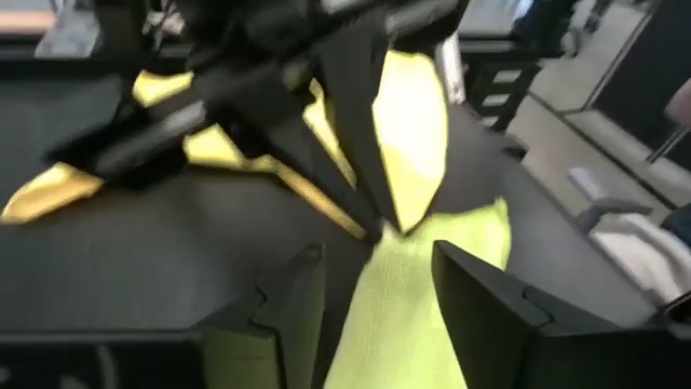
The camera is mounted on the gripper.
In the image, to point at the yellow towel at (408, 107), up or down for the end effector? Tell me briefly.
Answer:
Up, in the camera frame.
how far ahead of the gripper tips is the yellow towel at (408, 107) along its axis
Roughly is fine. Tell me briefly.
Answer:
0.27 m.
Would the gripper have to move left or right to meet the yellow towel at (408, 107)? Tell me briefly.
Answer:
Right, judging by the image.
